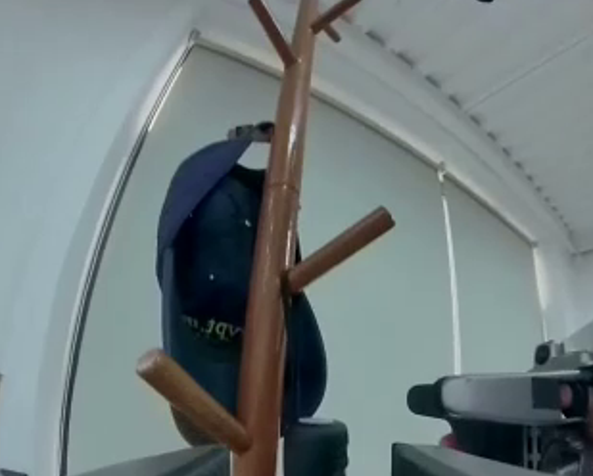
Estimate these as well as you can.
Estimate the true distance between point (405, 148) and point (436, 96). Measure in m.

0.4

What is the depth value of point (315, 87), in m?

1.7

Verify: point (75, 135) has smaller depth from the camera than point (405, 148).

Yes

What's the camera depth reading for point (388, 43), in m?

1.8

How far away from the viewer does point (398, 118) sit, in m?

1.9

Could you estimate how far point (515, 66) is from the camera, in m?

1.6

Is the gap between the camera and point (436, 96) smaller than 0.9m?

No

